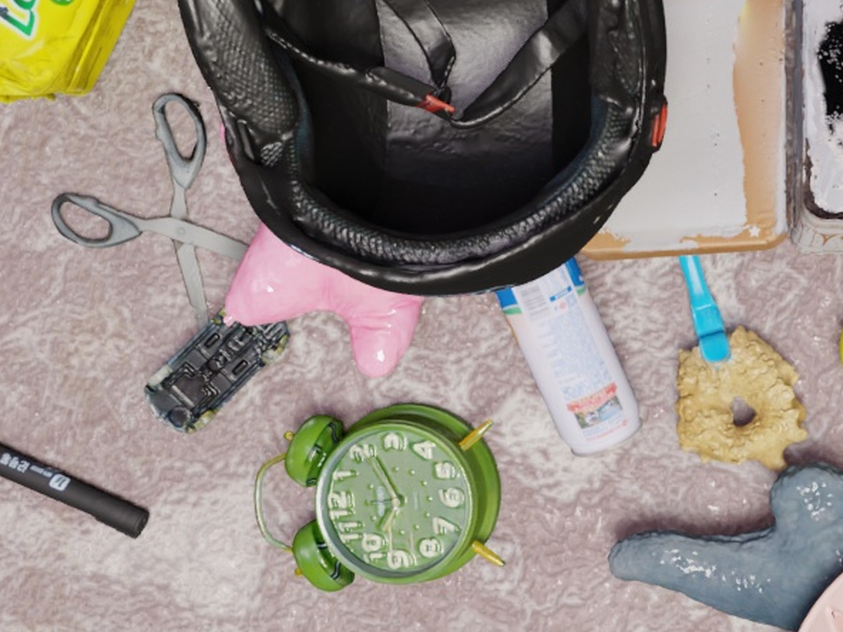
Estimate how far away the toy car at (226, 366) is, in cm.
84.9
